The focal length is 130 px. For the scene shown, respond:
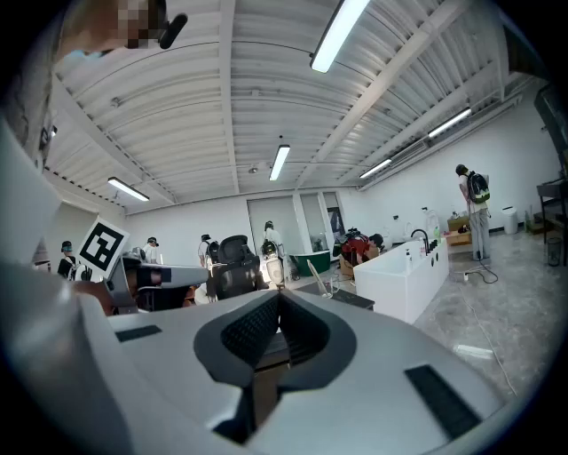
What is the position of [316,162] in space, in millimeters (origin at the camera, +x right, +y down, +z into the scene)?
(797, -1557, 3053)

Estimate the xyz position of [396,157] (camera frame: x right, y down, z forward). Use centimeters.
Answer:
(325.1, -196.8, 295.6)

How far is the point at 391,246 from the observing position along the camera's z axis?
417.0 centimetres

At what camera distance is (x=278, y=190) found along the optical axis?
4.387 metres

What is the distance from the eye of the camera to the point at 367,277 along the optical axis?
1.308 m

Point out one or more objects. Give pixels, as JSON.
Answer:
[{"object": "cup", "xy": [330, 285]}]

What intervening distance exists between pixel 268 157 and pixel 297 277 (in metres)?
3.048

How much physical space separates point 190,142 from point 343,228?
5101mm

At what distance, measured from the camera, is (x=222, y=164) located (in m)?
2.611

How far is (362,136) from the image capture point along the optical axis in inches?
95.52

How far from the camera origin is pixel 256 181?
3793 millimetres

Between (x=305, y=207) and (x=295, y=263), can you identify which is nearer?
(x=295, y=263)

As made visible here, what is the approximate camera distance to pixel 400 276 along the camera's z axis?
2.995 feet

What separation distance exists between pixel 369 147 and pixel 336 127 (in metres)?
1.430

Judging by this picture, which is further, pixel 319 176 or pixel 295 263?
pixel 319 176

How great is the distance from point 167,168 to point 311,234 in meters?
4.353

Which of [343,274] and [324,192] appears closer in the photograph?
[343,274]

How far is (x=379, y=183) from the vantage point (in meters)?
4.283
